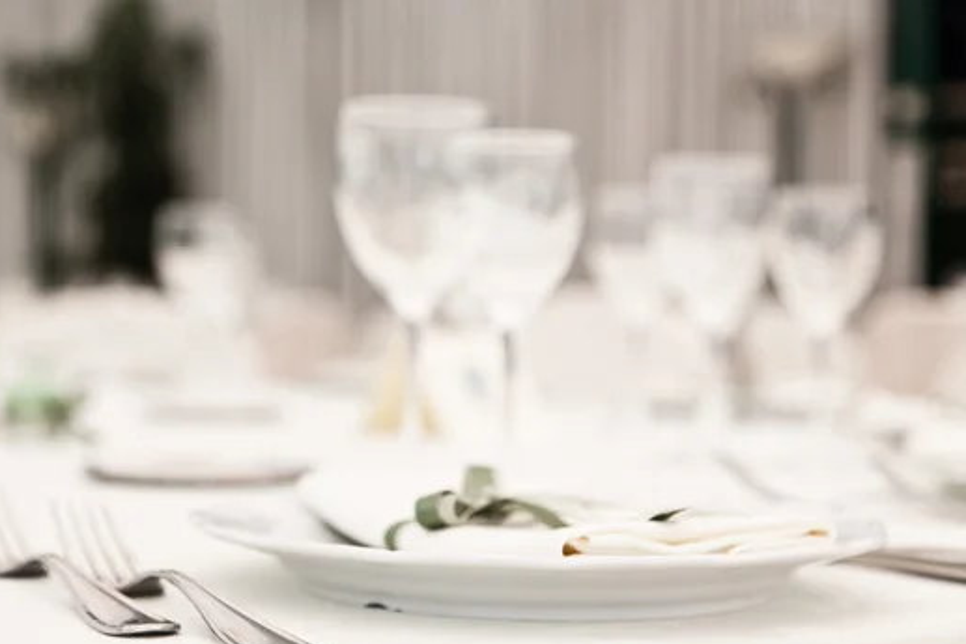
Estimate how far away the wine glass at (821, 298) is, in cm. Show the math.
Edge pixels: (824, 184), (824, 417)
Real span ≈ 16.9 cm
Span in pixels = 417 - 184 = 233 px
Focal length ≈ 2680 px
Distance = focal length × real span / span in pixels = 2680 × 16.9 / 233 = 194.4 cm
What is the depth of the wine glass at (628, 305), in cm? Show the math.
Edge pixels: (611, 182), (644, 413)
Real span ≈ 18.8 cm
Span in pixels = √((644 - 611)² + (413 - 182)²) = 233 px
Distance = focal length × real span / span in pixels = 2680 × 18.8 / 233 = 216.2 cm
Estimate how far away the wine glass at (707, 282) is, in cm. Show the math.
Edge pixels: (708, 151), (701, 421)
Real span ≈ 19.0 cm
Span in pixels = √((708 - 701)² + (421 - 151)²) = 270 px
Distance = focal length × real span / span in pixels = 2680 × 19.0 / 270 = 188.6 cm
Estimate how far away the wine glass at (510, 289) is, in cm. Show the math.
Edge pixels: (458, 134), (508, 443)
Real span ≈ 19.0 cm
Span in pixels = √((508 - 458)² + (443 - 134)²) = 313 px
Distance = focal length × real span / span in pixels = 2680 × 19.0 / 313 = 162.7 cm
